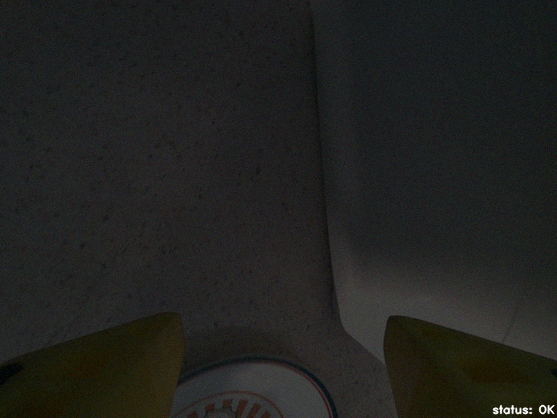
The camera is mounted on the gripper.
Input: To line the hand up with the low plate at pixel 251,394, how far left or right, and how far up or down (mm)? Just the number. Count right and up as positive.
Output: -21, -150
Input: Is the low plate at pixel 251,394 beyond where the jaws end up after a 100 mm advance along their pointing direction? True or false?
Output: False
